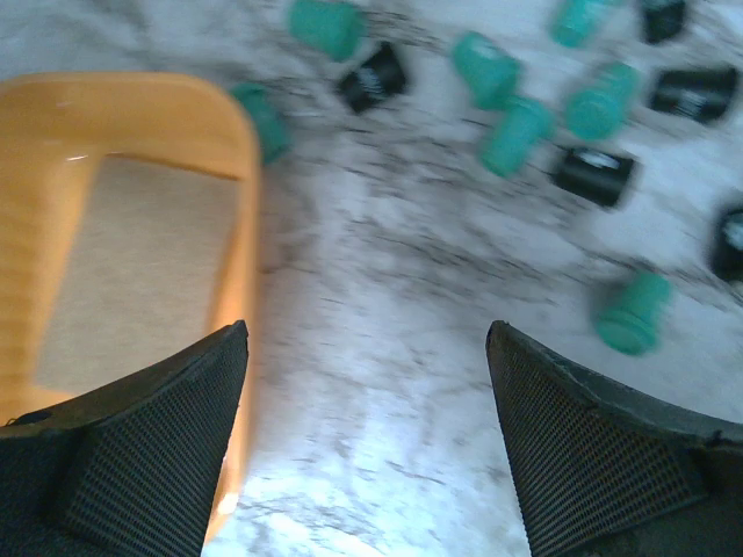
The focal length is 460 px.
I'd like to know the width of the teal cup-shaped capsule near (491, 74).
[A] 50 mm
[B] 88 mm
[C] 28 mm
C
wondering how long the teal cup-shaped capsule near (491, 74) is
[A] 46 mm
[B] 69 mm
A
